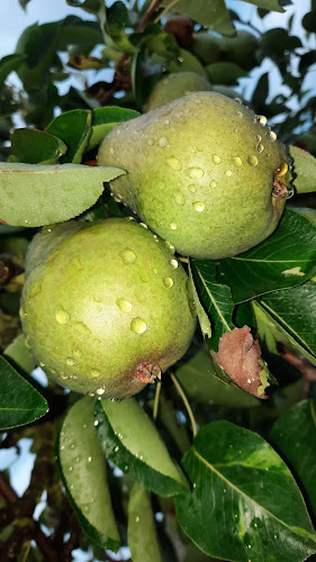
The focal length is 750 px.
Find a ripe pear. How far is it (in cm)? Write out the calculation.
Position in the image: (201, 173)
Opposite edges: (109, 135), (282, 209)
Size in the image = √((282 - 109)² + (209 - 135)²) = 188 px
Actual size ≈ 7.7 cm
Depth = focal length × actual size / size in the image = 750 × 7.7 / 188 = 30.7 cm
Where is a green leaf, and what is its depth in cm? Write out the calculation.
Position in the image: (87, 474)
Opposite edges: (72, 406), (102, 546)
Size in the image = √((102 - 72)² + (546 - 406)²) = 143 px
Actual size ≈ 6.9 cm
Depth = focal length × actual size / size in the image = 750 × 6.9 / 143 = 36.2 cm
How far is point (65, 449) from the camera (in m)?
0.36
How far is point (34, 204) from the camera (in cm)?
30.3
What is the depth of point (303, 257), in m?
0.32
